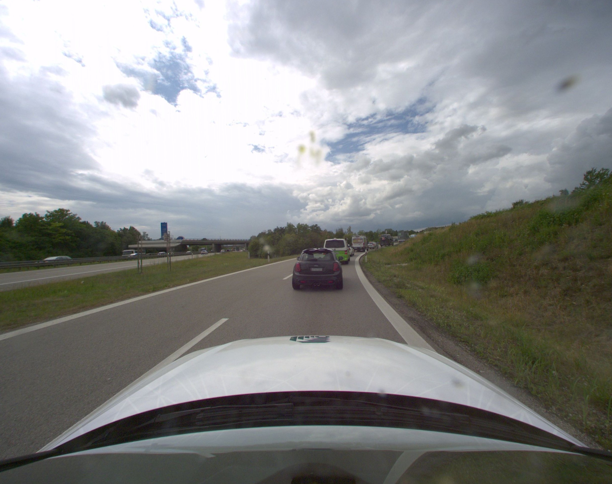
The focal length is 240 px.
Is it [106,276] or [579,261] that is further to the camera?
[106,276]

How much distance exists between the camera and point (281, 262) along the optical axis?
71.0 feet

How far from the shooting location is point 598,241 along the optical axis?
21.3 feet

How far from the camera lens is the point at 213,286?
9167mm

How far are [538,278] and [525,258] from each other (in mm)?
1858

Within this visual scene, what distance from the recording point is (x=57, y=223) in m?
53.1

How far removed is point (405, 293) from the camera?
7153 mm

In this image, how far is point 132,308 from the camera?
601cm

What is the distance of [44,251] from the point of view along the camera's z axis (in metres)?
48.8

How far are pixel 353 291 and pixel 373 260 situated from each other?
42.5 feet

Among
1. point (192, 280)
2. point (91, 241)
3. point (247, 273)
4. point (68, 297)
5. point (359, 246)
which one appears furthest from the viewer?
point (91, 241)

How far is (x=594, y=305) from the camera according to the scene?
506 centimetres

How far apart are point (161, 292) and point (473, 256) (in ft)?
42.8

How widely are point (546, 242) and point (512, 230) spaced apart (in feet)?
9.50

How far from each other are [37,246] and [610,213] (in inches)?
2956

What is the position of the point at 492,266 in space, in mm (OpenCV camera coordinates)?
(7083, 892, 9151)

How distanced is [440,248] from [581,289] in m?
10.4

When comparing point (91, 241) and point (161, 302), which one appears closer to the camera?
point (161, 302)

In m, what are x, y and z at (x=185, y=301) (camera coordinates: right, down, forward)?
(-3.36, 1.65, 6.76)

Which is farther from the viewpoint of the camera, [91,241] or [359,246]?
[91,241]

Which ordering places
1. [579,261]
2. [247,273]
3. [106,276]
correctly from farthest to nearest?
1. [106,276]
2. [247,273]
3. [579,261]

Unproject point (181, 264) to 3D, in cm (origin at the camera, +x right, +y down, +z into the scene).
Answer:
(-1364, 246, 2652)

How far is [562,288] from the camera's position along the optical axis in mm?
6062
